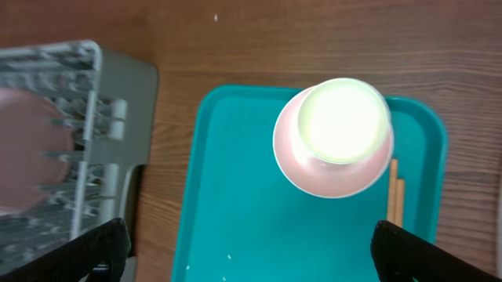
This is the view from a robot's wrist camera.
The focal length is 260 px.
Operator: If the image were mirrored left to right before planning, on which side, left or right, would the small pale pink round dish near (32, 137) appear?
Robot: right
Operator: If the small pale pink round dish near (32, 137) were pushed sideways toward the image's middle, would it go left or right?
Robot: right
